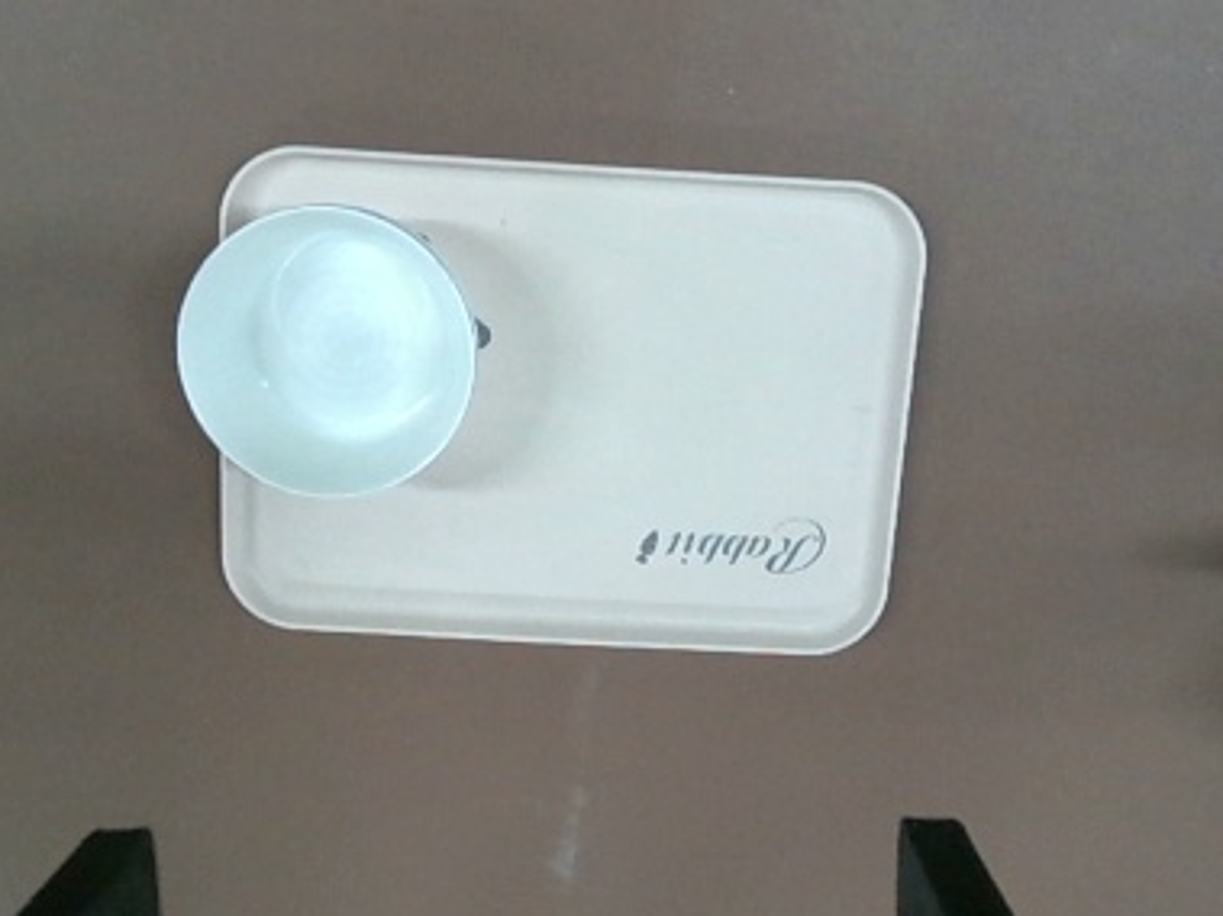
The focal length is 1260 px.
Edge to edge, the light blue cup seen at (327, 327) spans 5 inches.
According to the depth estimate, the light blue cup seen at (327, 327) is 21 inches from the camera.
